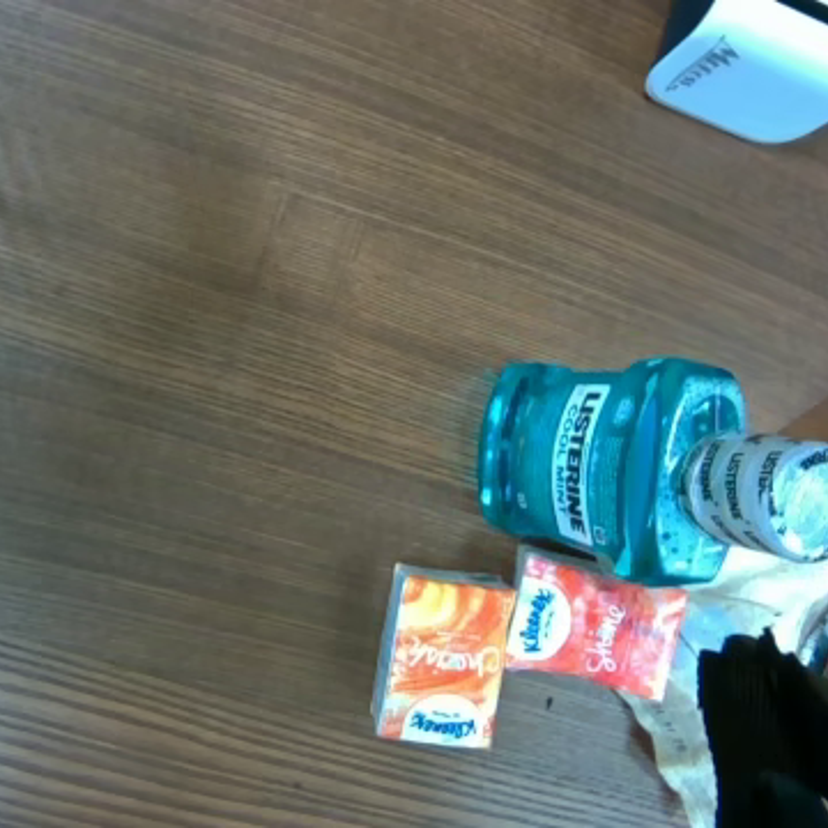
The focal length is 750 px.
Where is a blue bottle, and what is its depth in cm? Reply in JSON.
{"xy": [624, 470], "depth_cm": 23.6}
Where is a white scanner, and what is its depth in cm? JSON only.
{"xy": [773, 65], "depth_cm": 31.8}
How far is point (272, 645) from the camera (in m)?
0.337
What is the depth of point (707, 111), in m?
0.358
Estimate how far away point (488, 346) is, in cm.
35.2
